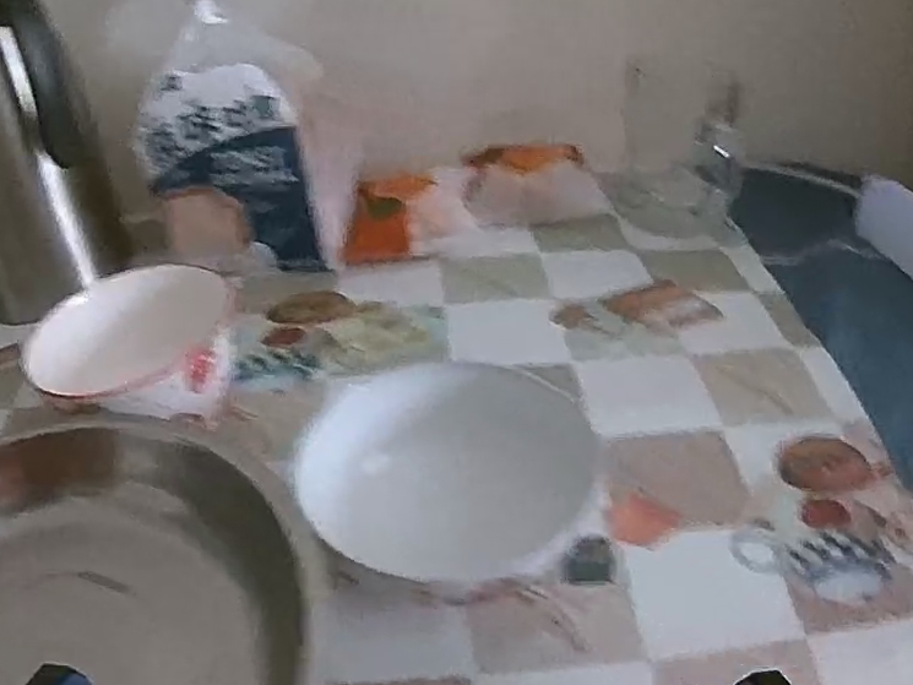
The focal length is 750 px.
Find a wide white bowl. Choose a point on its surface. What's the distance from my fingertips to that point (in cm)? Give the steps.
Where the fingertips would meet: pixel (409, 658), depth ≈ 12.9 cm
Wide white bowl: pixel (461, 474), depth ≈ 30.9 cm
Forward = object depth - fingertip depth = 30.9 - 12.9 = 18.0 cm
Right of the fingertips ≈ 2.3 cm
Down from the fingertips ≈ -2.7 cm
Total distance = sqrt(forward^2 + right^2 + down^2) = sqrt(18.0^2 + 2.3^2 + (-2.7)^2) = 18.3 cm
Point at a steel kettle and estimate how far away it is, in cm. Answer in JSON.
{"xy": [18, 170], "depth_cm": 43.8}
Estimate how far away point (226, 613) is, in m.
0.265
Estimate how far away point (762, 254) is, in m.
0.469
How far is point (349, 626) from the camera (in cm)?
29.1
